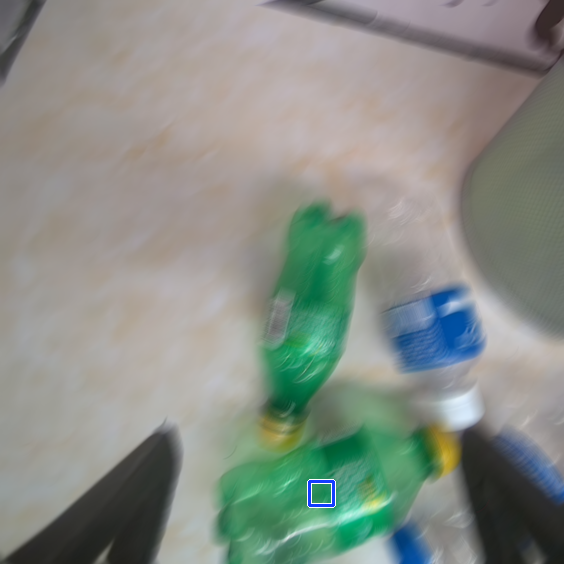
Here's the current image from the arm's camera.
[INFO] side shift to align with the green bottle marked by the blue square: right 5mm
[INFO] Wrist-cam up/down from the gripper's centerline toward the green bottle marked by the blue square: down
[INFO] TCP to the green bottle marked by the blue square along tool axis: 50mm
